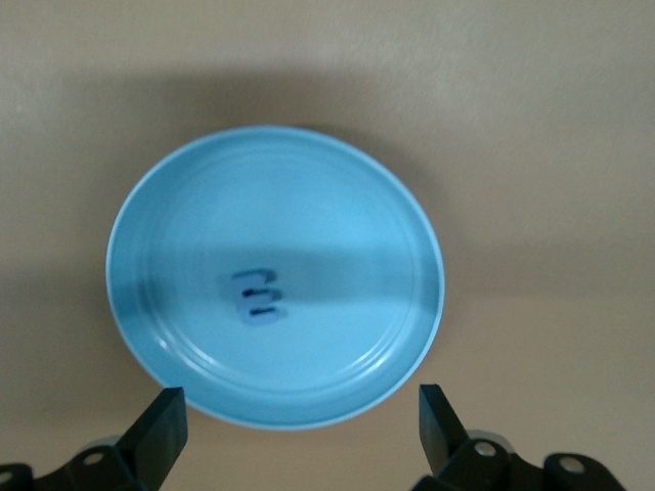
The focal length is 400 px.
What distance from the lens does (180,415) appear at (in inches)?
5.68

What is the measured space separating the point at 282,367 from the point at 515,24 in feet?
0.802

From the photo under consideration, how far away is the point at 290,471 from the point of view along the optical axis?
317 mm

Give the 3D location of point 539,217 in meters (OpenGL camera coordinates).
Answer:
(0.127, 0.018, -0.238)

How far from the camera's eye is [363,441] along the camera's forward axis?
11.99 inches

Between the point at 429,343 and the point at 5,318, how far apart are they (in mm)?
284

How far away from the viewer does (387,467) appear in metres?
0.314

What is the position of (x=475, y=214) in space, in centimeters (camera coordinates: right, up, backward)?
(8.8, 2.0, -23.8)

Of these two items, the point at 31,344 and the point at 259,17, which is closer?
the point at 259,17

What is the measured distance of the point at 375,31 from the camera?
20.4 cm

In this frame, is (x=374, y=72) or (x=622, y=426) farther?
(x=622, y=426)

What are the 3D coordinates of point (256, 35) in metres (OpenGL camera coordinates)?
(-0.038, 0.111, -0.205)

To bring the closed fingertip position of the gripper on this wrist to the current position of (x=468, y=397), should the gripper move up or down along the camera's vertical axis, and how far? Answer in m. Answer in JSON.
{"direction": "down", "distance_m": 0.050}

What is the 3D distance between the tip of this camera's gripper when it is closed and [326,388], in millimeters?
112

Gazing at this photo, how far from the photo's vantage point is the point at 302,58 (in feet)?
0.685

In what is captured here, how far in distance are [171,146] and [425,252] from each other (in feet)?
0.518

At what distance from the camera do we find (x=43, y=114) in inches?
8.69

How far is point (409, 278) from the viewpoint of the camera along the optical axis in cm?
24.0

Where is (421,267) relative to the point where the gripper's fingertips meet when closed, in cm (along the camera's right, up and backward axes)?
(6.5, 4.8, -7.0)

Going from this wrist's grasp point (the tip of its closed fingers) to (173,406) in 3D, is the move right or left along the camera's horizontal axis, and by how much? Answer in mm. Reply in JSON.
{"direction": "left", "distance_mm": 43}

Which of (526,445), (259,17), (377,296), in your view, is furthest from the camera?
(526,445)

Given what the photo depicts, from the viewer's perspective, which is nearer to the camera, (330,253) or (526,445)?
(330,253)

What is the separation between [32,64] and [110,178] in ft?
0.225

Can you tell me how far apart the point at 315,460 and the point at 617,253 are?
0.861 ft

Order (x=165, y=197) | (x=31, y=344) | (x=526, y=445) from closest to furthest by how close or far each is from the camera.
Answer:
1. (x=165, y=197)
2. (x=31, y=344)
3. (x=526, y=445)

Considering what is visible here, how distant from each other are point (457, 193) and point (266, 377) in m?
0.174

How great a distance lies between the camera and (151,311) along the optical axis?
0.250 metres
